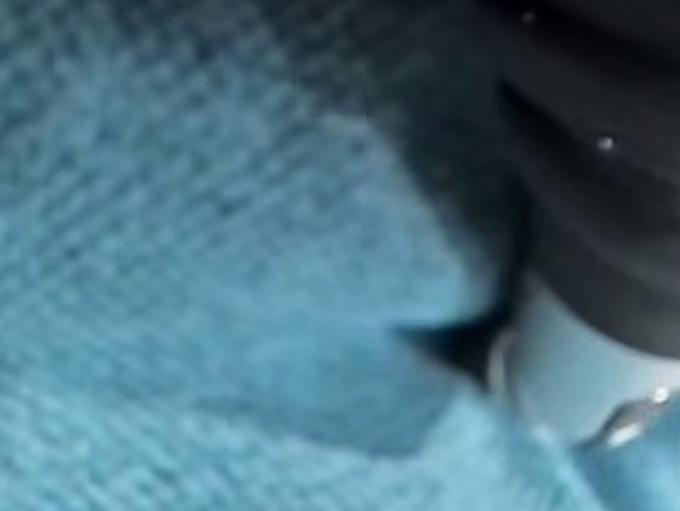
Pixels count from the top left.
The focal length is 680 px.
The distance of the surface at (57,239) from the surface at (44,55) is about 1.9 cm.
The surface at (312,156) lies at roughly 7.3 cm from the camera.
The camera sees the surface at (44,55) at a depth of 7.1 cm.
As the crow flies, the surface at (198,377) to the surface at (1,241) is 2.6 cm.
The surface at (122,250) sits 7.6 cm from the camera.
